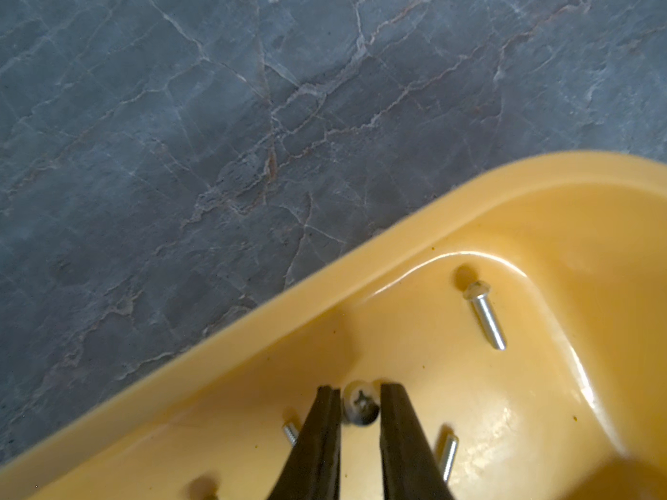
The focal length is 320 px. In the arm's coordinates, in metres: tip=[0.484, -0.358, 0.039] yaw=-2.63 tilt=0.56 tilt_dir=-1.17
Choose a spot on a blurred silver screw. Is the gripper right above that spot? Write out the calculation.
Blurred silver screw: at (359, 404)
Where the gripper would land: (352, 383)
Error right in the picture ≈ 0.002 m
Error up in the picture ≈ -0.006 m
Picture right, in the arm's axes = (cos(yaw), sin(yaw)) = (cos(-2.63), sin(-2.63)) = (-0.872, -0.490)
Picture up, in the arm's axes = (-sin(yaw), cos(yaw)) = (0.490, -0.872)
Move = error right · picture right + error up · picture up = 0.002 · (-0.872, -0.490) + (-0.006) · (0.490, -0.872) = (-0.005, 0.004) m
Target = tip + move = (0.484, -0.358) + (-0.005, 0.004) = (0.479, -0.354) m
Length of the move = √((-0.005)² + 0.004²) = 0.006 m
Lined up (within 0.02 m)? 0.006 < 0.02, so yes
